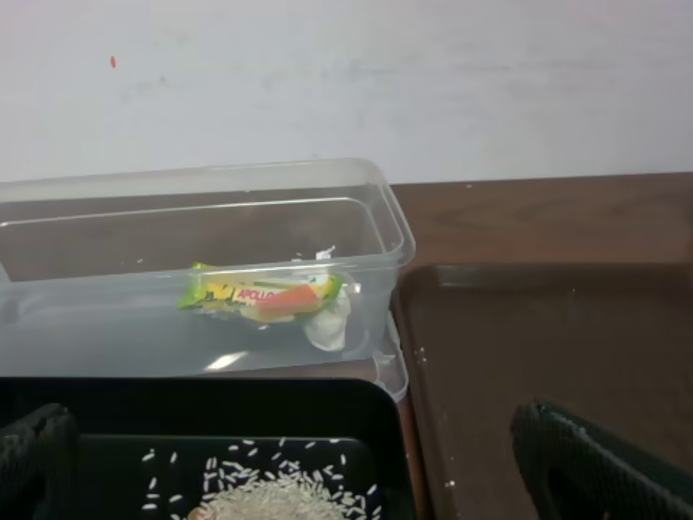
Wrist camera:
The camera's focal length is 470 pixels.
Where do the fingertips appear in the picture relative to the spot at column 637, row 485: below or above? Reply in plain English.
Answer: In the picture, the fingertips are above the spot at column 637, row 485.
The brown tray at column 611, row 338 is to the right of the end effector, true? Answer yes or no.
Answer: yes
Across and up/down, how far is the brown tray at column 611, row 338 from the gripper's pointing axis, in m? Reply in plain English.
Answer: Move the gripper 0.237 metres to the right and 0.132 metres down.
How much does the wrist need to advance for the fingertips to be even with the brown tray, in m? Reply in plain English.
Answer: About 0.215 metres, forward only.
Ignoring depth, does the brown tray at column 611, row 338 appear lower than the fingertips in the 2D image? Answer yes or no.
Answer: No.
